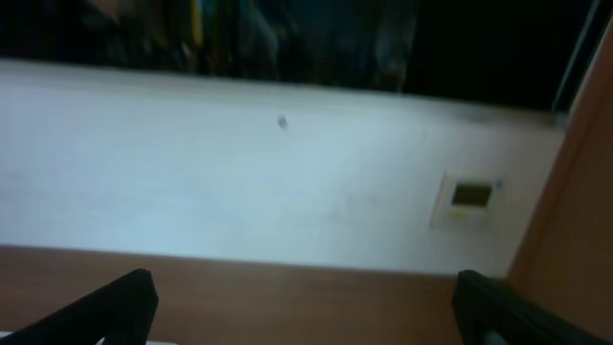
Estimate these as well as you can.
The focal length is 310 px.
Is the breadth of the small pale plate smaller than 6.6 centimeters? Answer yes or no. no
I'm wondering how far the small pale plate located at (470,196) is from the wooden panel located at (586,220). In centimeters, please. Tell me briefly. About 19.0 centimeters apart.
